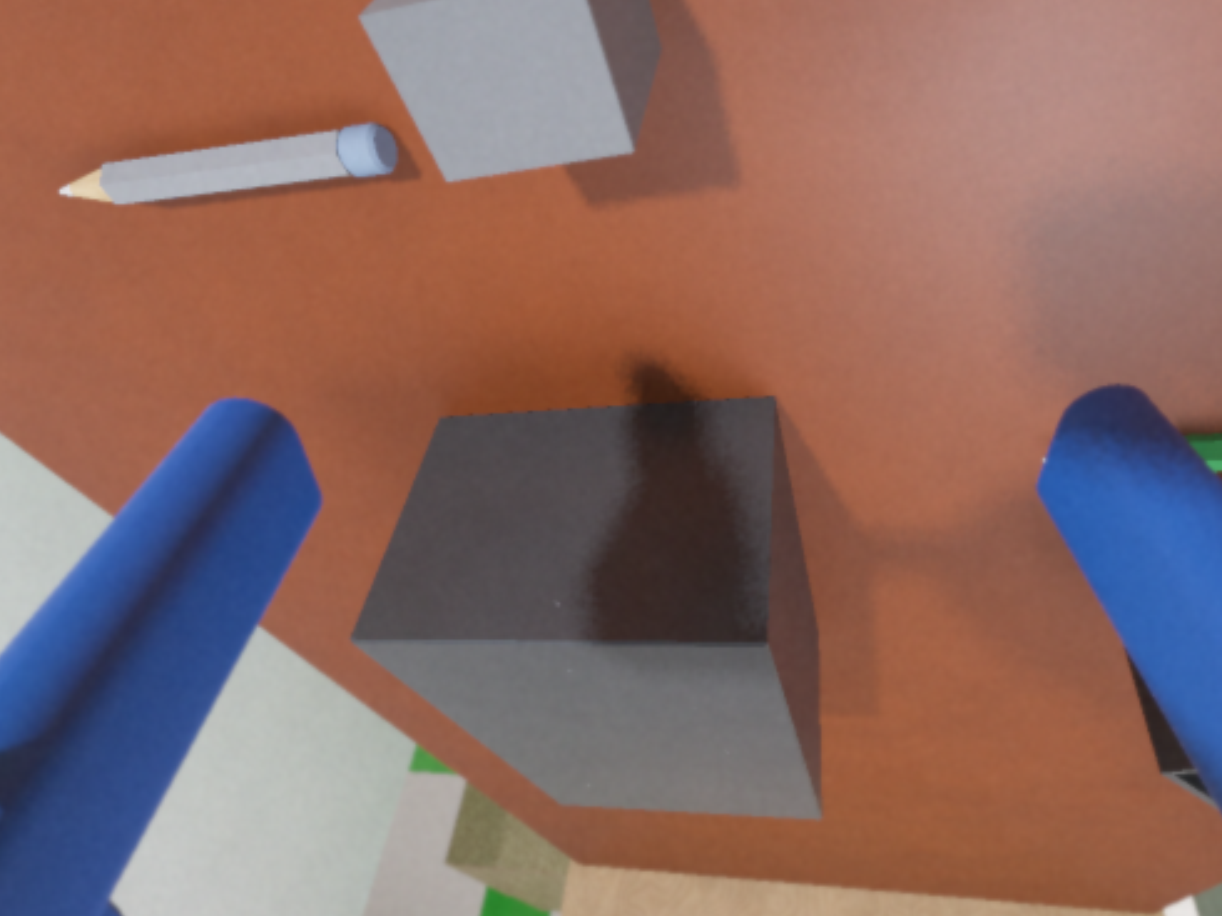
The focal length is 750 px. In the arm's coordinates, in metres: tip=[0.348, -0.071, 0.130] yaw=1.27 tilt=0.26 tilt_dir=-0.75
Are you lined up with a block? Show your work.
Block: pixel (523, 36)
Going straight down, the gripper lands at: (722, 136)
Gap right in the picture ~ -0.026 m
Gap up in the picture ~ 0.035 m
Picture right, in the arm's axes = (cos(yaw), sin(yaw)) = (cos(1.27), sin(1.27)) = (0.296, 0.955)
Picture up, in the arm's axes = (-sin(yaw), cos(yaw)) = (-0.955, 0.296)
Move = gap right * picture right + gap up * picture up = -0.026 * (0.296, 0.955) + 0.035 * (-0.955, 0.296) = (-0.041, -0.014) m
New position = tip + move = (0.348, -0.071) + (-0.041, -0.014) = (0.307, -0.085) m
Length of the move = sqrt((-0.041)**2 + (-0.014)**2) = 0.043 m
Lined up (within 0.02 m)? 0.043 >= 0.02, so no
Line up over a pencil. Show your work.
Pencil: pixel (242, 165)
Going straight down, the gripper lands at: (722, 136)
Gap right in the picture ~ -0.102 m
Gap up in the picture ~ -0.008 m
Picture right, in the arm's axes = (cos(yaw), sin(yaw)) = (cos(1.27), sin(1.27)) = (0.296, 0.955)
Picture up, in the arm's axes = (-sin(yaw), cos(yaw)) = (-0.955, 0.296)
Move = gap right * picture right + gap up * picture up = -0.102 * (0.296, 0.955) + (-0.008) * (-0.955, 0.296) = (-0.023, -0.100) m
New position = tip + move = (0.348, -0.071) + (-0.023, -0.100) = (0.325, -0.171) m
Length of the move = sqrt((-0.023)**2 + (-0.100)**2) = 0.103 m
Lined up before the move (within 0.02 m)? 0.103 >= 0.02, so no
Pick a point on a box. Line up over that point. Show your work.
Box: pixel (613, 603)
Going straight down, the gripper lands at: (722, 136)
Gap right in the picture ~ -0.019 m
Gap up in the picture ~ -0.088 m
Picture right, in the arm's axes = (cos(yaw), sin(yaw)) = (cos(1.27), sin(1.27)) = (0.296, 0.955)
Picture up, in the arm's axes = (-sin(yaw), cos(yaw)) = (-0.955, 0.296)
Move = gap right * picture right + gap up * picture up = -0.019 * (0.296, 0.955) + (-0.088) * (-0.955, 0.296) = (0.078, -0.044) m
New position = tip + move = (0.348, -0.071) + (0.078, -0.044) = (0.426, -0.115) m
Length of the move = sqrt(0.078**2 + (-0.044)**2) = 0.090 m
Lined up before the move (within 0.02 m)? 0.090 >= 0.02, so no
